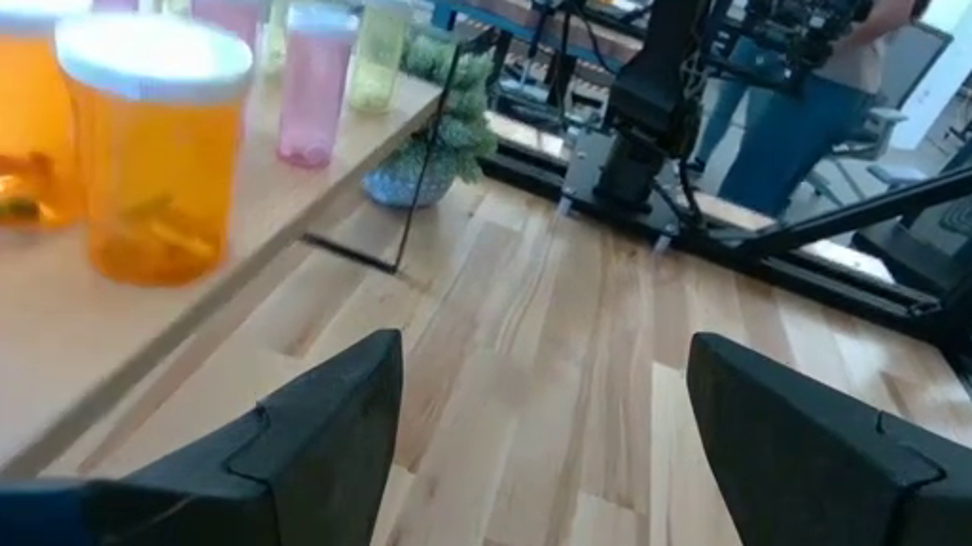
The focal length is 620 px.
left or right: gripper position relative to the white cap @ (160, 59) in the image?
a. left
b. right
b. right
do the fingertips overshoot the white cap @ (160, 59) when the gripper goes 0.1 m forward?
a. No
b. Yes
b. Yes
